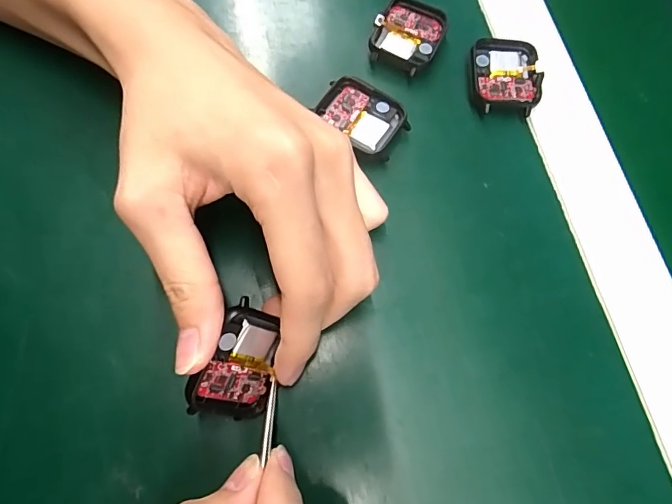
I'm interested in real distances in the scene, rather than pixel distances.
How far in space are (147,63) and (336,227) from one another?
10.0 centimetres

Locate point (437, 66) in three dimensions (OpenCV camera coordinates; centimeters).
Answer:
(5.7, -10.4, 24.1)

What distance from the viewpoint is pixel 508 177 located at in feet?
0.744

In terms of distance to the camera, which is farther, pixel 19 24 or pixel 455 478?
pixel 19 24

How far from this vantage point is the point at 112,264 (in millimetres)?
202

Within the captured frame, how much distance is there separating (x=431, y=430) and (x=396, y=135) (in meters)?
0.145

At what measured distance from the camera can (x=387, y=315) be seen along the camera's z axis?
201 millimetres

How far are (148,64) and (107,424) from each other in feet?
0.492

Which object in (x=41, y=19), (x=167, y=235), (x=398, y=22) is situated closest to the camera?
(x=167, y=235)

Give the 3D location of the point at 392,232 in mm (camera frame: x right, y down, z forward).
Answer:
(28, -10, 214)

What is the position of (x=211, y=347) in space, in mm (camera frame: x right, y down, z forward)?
(-46, 35, 157)

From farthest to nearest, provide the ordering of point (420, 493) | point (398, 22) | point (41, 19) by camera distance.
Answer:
point (398, 22), point (41, 19), point (420, 493)

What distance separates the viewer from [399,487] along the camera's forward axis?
0.584 feet

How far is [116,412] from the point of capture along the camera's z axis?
183mm

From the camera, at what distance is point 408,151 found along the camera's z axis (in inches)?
8.83

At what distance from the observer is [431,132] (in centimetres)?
23.0

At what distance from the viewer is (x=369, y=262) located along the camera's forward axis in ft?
0.549

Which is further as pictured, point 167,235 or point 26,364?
point 26,364

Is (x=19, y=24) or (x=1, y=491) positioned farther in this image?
(x=19, y=24)

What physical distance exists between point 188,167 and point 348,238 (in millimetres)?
64

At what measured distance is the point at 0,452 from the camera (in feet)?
0.581

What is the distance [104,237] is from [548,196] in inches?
8.82

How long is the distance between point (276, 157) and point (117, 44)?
9.3 cm
